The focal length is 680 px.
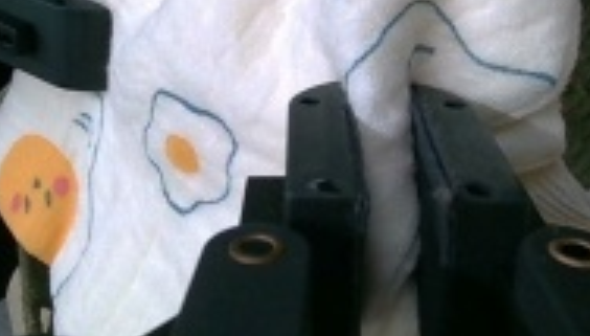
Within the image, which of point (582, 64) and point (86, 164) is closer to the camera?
point (86, 164)

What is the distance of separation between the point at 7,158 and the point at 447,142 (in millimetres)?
140

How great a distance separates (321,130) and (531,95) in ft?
0.115

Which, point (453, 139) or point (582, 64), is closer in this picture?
point (453, 139)

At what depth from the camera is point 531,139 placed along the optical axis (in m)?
0.101

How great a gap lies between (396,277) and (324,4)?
0.128 feet

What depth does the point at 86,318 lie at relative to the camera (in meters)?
0.142

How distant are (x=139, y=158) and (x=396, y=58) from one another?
0.062m

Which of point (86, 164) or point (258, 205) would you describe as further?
point (86, 164)

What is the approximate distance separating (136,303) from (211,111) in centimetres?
4.3

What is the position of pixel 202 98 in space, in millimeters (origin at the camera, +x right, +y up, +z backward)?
(-15, 12, -114)

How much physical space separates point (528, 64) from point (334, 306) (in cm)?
4.7

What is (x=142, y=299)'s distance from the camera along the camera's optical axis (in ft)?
0.434

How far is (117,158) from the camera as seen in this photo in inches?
5.55

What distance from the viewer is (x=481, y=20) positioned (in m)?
0.094

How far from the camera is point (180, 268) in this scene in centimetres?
12.4

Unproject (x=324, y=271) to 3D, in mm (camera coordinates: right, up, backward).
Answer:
(3, -11, -75)

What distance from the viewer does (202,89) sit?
0.372 ft

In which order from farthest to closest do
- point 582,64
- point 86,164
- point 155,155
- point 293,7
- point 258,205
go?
point 582,64 → point 86,164 → point 155,155 → point 293,7 → point 258,205

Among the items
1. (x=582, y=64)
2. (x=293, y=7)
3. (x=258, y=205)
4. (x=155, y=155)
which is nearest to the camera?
(x=258, y=205)

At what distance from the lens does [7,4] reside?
16.8 cm

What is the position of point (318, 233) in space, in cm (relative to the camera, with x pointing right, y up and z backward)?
(0.3, -0.7, -7.3)

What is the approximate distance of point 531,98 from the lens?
98 millimetres
